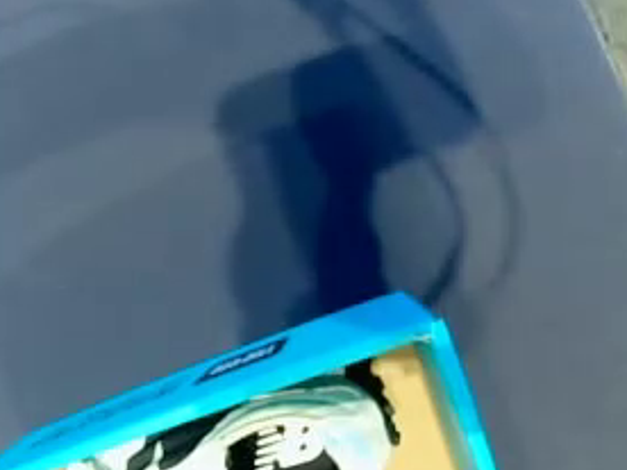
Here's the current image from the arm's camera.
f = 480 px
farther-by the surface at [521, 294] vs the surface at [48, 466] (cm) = 12.0
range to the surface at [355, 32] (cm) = 35.5
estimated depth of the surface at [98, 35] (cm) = 37.3
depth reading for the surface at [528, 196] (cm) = 33.9
